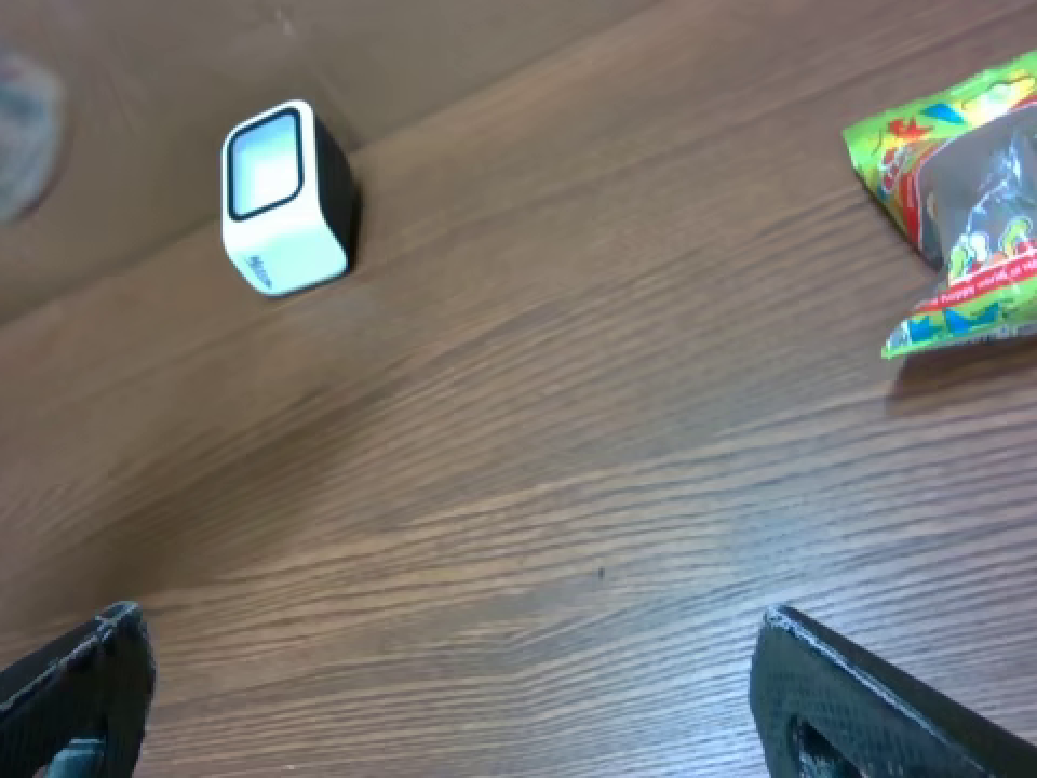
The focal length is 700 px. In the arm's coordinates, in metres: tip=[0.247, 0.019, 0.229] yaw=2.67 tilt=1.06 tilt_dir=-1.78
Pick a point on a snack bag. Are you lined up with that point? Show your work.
Snack bag: pixel (999, 165)
Going straight down, the gripper lands at: (707, 770)
Gap right in the image ~ 0.161 m
Gap up in the image ~ 0.203 m
Image right, in the arm's axes = (cos(yaw), sin(yaw)) = (cos(2.67), sin(2.67)) = (-0.891, 0.454)
Image up, in the arm's axes = (-sin(yaw), cos(yaw)) = (-0.454, -0.891)
Move = gap right * image right + gap up * image up = 0.161 * (-0.891, 0.454) + 0.203 * (-0.454, -0.891) = (-0.236, -0.108) m
New position = tip + move = (0.247, 0.019) + (-0.236, -0.108) = (0.011, -0.089) m
Distance to move = sqrt((-0.236)**2 + (-0.108)**2) = 0.260 m
Lined up (within 0.02 m)? 0.260 >= 0.02, so no
